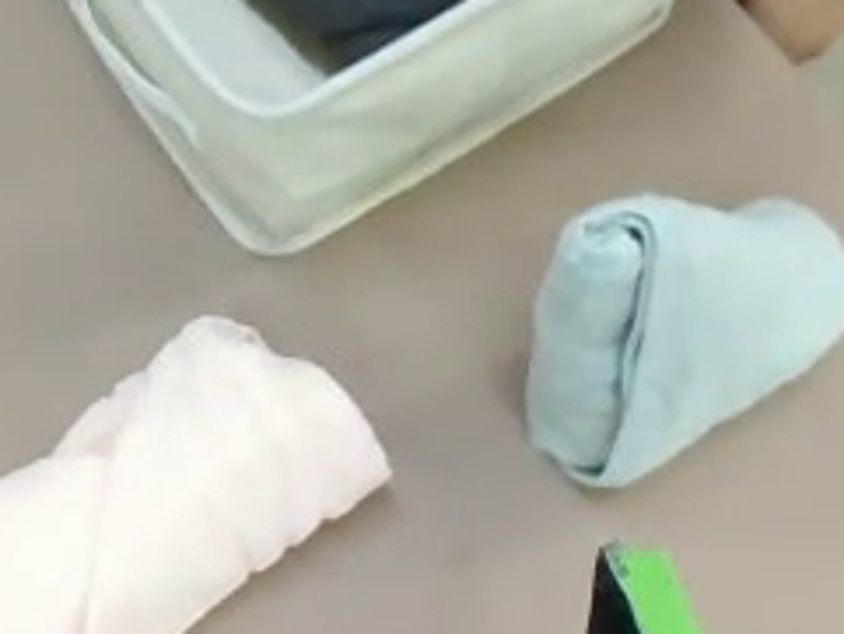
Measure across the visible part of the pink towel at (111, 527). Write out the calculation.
True span: about 9.3 cm
Endpoints: (57, 451), (186, 630)
Span in the image = sqrt((186 - 57)^2 + (630 - 451)^2) = 221 px
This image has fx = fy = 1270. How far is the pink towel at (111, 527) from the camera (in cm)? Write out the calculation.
Depth = focal length * true span / span in the image = 1270 * 9.3 / 221 = 53.4 cm
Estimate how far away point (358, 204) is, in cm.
62.4
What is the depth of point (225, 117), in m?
0.527
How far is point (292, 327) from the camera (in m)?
0.616
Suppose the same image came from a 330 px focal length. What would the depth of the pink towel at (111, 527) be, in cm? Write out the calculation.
Depth = focal length * true span / span in the image = 330 * 9.3 / 221 = 13.9 cm
